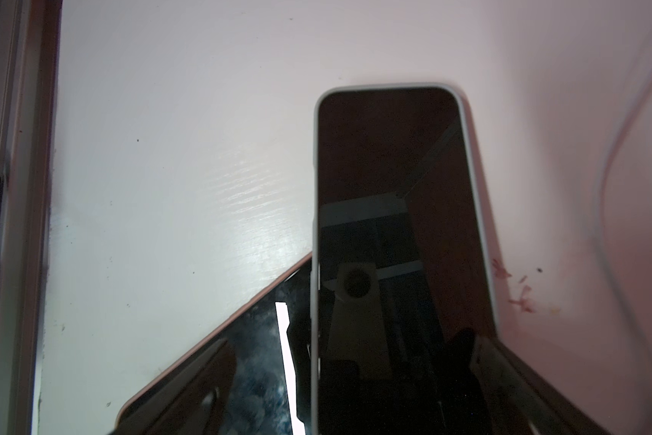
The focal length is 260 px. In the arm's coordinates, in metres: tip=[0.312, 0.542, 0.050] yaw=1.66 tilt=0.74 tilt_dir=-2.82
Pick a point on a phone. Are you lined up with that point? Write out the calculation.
Phone: pixel (401, 297)
Spot straight below the gripper: (363, 340)
Offset right in the picture ≈ 0.018 m
Offset up in the picture ≈ 0.017 m
Picture right, in the arm's axes = (cos(yaw), sin(yaw)) = (cos(1.66), sin(1.66)) = (-0.089, 0.996)
Picture up, in the arm's axes = (-sin(yaw), cos(yaw)) = (-0.996, -0.089)
Move = offset right * picture right + offset up * picture up = 0.018 * (-0.089, 0.996) + 0.017 * (-0.996, -0.089) = (-0.019, 0.016) m
New position = tip + move = (0.312, 0.542) + (-0.019, 0.016) = (0.293, 0.558) m
Length of the move = sqrt((-0.019)^2 + 0.016^2) = 0.025 m
Lined up (within 0.02 m)? 0.025 >= 0.02, so no
